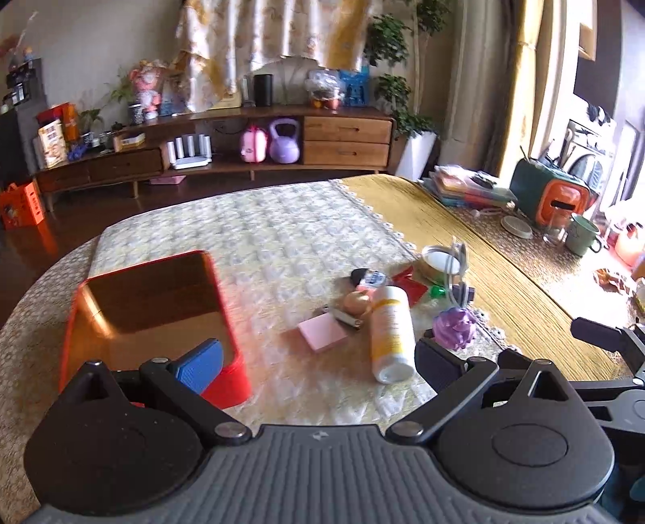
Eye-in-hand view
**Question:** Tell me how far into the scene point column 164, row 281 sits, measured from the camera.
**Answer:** The picture puts point column 164, row 281 at a depth of 350 millimetres.

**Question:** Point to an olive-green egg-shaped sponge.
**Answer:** I can't find the olive-green egg-shaped sponge in this picture.

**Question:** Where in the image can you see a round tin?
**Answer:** column 441, row 260

